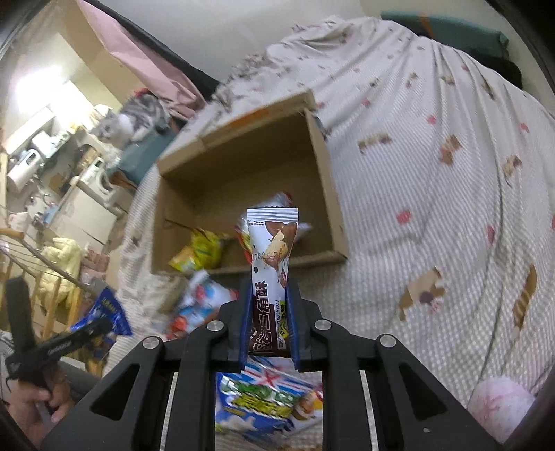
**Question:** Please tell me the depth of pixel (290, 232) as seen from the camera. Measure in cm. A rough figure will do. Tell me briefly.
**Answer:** In camera coordinates, pixel (290, 232) has a depth of 11 centimeters.

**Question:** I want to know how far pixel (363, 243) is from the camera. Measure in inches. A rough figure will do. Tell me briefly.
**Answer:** Pixel (363, 243) has a depth from the camera of 10 inches.

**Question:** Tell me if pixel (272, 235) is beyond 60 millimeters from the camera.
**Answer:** Yes

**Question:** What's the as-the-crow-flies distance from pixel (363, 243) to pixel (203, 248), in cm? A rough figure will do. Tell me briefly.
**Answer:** The distance of pixel (363, 243) from pixel (203, 248) is about 22 centimeters.

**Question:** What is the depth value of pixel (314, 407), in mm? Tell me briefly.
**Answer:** Pixel (314, 407) lies at roughly 159 millimeters from the camera.

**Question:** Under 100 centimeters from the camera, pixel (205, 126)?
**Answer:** Yes

